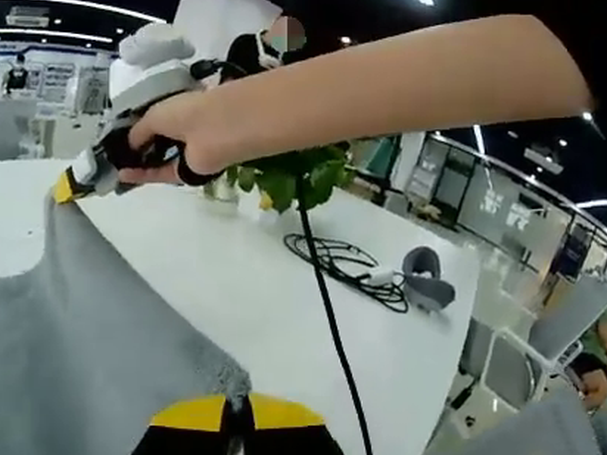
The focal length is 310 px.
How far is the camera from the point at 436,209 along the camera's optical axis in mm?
6019

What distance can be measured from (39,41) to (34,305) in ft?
21.600

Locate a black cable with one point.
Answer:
(333, 323)

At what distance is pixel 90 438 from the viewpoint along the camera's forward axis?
14.7 centimetres

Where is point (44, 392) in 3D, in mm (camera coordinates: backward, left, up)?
(-160, 204, -133)

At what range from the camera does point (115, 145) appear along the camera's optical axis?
0.208 m

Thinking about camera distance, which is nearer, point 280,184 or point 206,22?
point 280,184

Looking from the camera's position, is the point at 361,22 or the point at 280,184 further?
the point at 361,22

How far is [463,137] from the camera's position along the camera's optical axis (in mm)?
5607

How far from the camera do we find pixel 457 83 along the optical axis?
0.131 metres

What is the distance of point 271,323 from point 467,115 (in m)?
0.343

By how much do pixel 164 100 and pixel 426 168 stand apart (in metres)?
6.672

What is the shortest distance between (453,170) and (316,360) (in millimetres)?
6421

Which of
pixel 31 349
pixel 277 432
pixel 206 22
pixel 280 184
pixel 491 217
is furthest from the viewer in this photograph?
pixel 491 217

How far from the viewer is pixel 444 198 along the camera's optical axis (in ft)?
19.558

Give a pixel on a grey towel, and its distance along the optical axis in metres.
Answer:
(9, 382), 0.145 metres

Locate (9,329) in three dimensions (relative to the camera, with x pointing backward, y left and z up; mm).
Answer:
(-187, 278, -94)

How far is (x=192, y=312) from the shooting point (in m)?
0.358

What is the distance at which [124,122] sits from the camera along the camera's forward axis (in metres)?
0.204

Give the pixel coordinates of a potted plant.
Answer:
[298,175]
